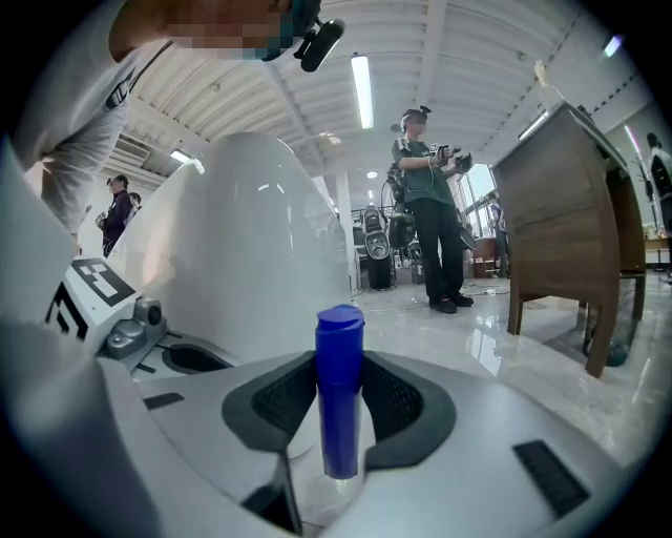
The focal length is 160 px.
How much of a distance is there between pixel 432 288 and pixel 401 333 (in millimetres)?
530

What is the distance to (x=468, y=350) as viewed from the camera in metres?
0.467

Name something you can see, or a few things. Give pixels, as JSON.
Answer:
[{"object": "wooden cabinet", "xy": [558, 210]}, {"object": "bottle", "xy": [340, 421]}]

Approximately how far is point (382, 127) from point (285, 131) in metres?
1.776

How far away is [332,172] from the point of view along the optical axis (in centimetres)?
316.1

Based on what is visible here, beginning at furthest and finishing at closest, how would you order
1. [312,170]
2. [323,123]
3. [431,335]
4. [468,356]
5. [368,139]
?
[312,170] > [368,139] > [323,123] > [431,335] > [468,356]

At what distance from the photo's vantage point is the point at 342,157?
3.097 meters

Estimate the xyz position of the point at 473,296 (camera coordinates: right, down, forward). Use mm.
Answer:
(1271, 250, 1250)

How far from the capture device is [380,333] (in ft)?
2.569

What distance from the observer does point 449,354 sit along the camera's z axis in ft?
1.566

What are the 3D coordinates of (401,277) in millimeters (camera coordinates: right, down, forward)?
(1237, 144, 3079)

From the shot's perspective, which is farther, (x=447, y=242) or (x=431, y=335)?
(x=447, y=242)

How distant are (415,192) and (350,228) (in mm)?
2060

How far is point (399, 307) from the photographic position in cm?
128.7

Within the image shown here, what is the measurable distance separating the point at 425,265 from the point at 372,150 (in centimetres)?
317.2

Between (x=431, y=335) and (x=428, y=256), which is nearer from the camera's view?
(x=431, y=335)

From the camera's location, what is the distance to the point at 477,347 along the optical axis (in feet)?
1.534

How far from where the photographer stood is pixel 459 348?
49.9 cm
